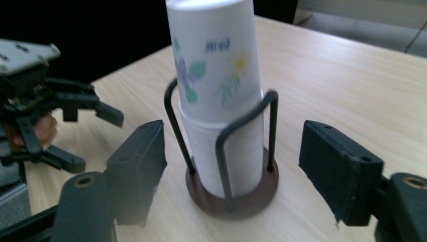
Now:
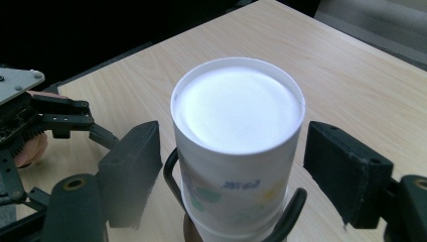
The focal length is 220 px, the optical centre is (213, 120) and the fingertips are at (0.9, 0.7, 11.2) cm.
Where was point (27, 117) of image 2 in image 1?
[43, 92]
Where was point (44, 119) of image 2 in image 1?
[57, 96]
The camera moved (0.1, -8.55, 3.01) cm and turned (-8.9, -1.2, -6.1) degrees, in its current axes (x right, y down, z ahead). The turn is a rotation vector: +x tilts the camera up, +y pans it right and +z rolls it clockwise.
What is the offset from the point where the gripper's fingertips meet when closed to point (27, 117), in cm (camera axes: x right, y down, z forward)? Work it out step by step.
In image 1: (43, 92)
Lens distortion: small
Without the rotation = (43, 92) rotated by (8.9, 1.2, 6.1) degrees = (50, 39)
Parallax in y = 39 − 117 = -78 px
Pixels from centre = 39 − 120 = -81 px
Depth = (focal length × move down − pixels from centre × move ahead) ÷ parallax = (220 × (-8.55) − (-81) × 3.01) ÷ (-78) = (-1881 − (-243.81)) ÷ (-78) = -1637.19 ÷ (-78) = 21.0 cm
Right of the camera = (x − centre x) × depth ÷ focal length = (27 − 213) × 21.0 ÷ 220 = -17.8 cm
Down from the camera = (y − centre y) × depth ÷ focal length = (117 − 120) × 21.0 ÷ 220 = -0.3 cm
Offset = (right, down, depth) − fingertips = (-17.8, -0.3, 21.0) − (0.9, 0.7, 11.2) = (-18.7, -1.0, 9.8) cm
Between the fingers? no
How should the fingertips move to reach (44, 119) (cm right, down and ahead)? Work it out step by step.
In image 1: (57, 96)
Lens distortion: small
Without the rotation = (57, 96) rotated by (8.9, 1.2, 6.1) degrees = (64, 44)
Parallax in y = 44 − 119 = -75 px
Pixels from centre = 44 − 120 = -76 px
Depth = (focal length × move down − pixels from centre × move ahead) ÷ parallax = (220 × (-8.55) − (-76) × 3.01) ÷ (-75) = (-1881 − (-228.76)) ÷ (-75) = -1652.24 ÷ (-75) = 22.0 cm
Right of the camera ≈ -17.1 cm
Down from the camera ≈ -0.1 cm
Offset = (right, down, depth) − fingertips = (-17.1, -0.1, 22.0) − (0.9, 0.7, 11.2) = (-18.0, -0.8, 10.8) cm
Between the fingers? no
